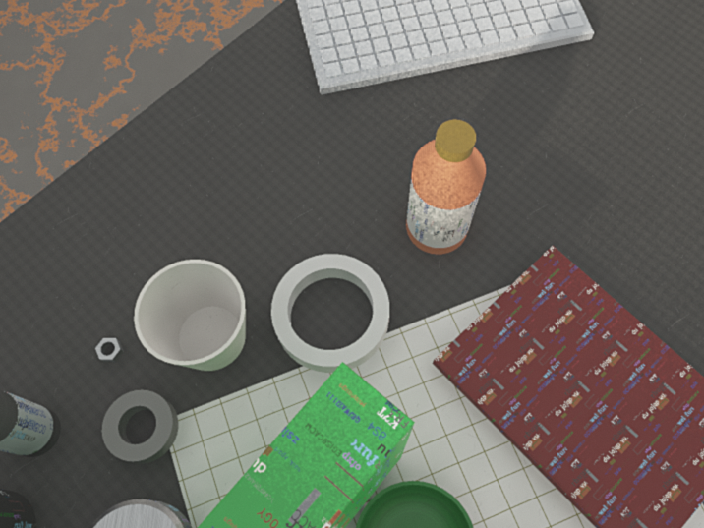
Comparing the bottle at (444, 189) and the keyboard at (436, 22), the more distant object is the keyboard.
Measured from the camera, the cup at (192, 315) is 24.3 in away.
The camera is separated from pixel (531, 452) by 21.7 in.
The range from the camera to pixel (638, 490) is 21.2 in.
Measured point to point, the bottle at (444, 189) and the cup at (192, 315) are 10.2 in apart.
